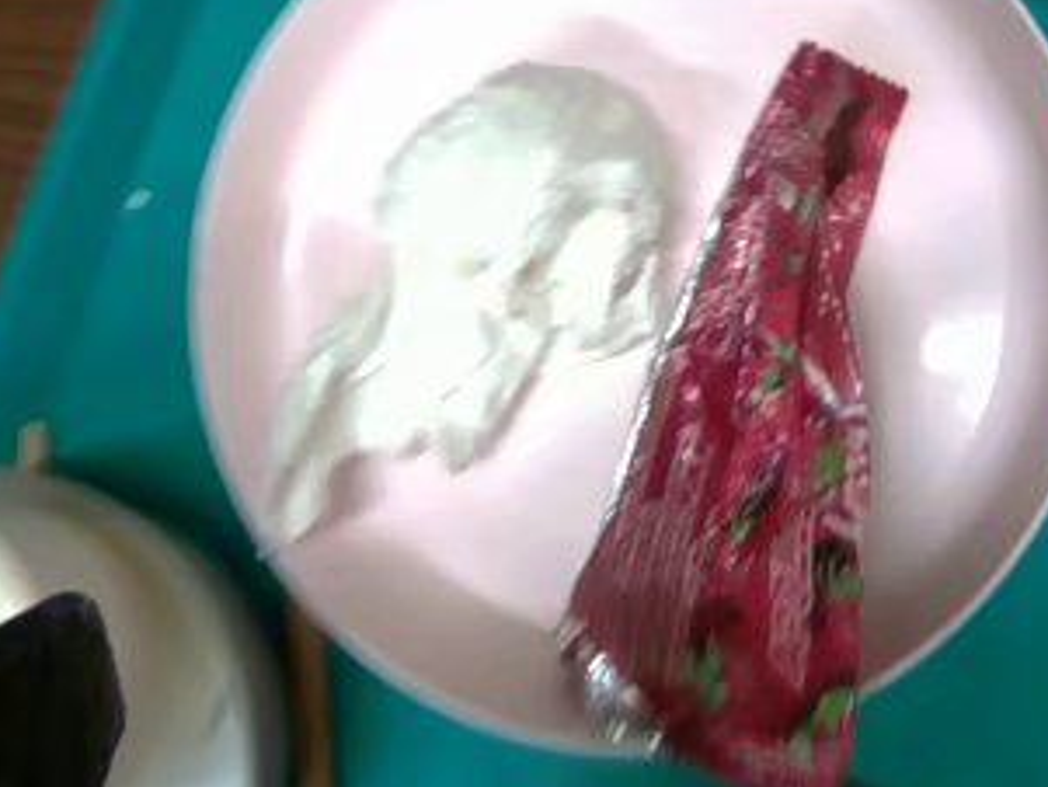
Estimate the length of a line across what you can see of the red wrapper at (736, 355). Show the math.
Actual span ≈ 11.5 cm
Edges: (704, 767), (754, 128)
Span in pixels = √((754 - 704)² + (767 - 128)²) = 641 px
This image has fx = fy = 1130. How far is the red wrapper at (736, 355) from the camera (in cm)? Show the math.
Distance = focal length · actual span / span in pixels = 1130 · 11.5 / 641 = 20.3 cm
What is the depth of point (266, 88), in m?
0.247
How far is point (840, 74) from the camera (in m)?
0.216
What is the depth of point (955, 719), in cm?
22.1
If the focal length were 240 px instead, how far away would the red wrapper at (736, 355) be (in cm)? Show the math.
Distance = focal length · actual span / span in pixels = 240 · 11.5 / 641 = 4.3 cm
